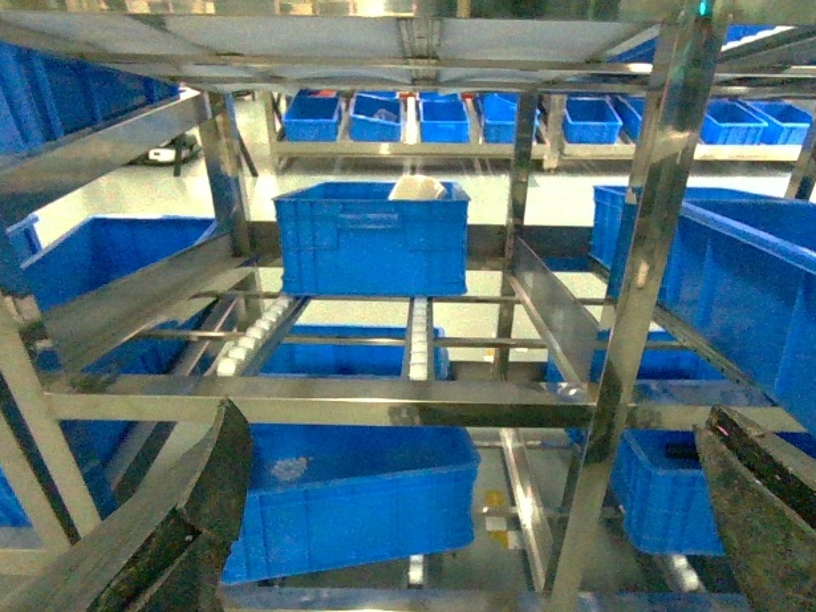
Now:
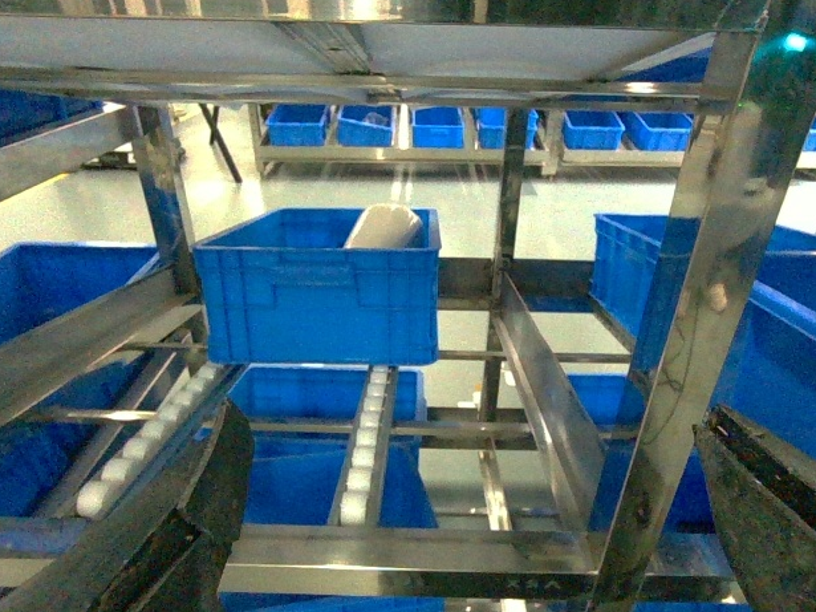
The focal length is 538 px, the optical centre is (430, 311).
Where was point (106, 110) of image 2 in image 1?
[184, 97]
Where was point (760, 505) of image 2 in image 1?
on the gripper
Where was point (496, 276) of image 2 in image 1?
[509, 239]
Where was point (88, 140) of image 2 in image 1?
[175, 119]
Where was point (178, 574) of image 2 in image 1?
on the gripper
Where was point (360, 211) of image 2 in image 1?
[392, 184]
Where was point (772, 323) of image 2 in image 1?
[723, 239]
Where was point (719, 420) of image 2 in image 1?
on the gripper
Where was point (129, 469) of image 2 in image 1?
[245, 354]
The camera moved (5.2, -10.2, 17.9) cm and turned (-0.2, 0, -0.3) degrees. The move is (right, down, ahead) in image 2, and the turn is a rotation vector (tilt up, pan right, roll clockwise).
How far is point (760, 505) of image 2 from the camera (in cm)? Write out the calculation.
Match in image 1: it moves with the camera, so can't triangulate
Depth ≈ 8.0 cm
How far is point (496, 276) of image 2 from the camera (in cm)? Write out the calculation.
Match in image 1: (509, 239)
Lens distortion: small
With the camera's turn undone = (509, 239) rotated by (0.2, 0, 0.3) degrees = (509, 238)
Shift in y = 238 - 276 = -38 px
Pixels from centre = 238 - 311 = -73 px
Depth = (focal length * move down - pixels from centre * move ahead) / shift = (538 * (-10.2) - (-73) * 17.9) / (-38) = (-5487.6 - (-1306.7)) / (-38) = -4180.9 / (-38) = 110.0 cm
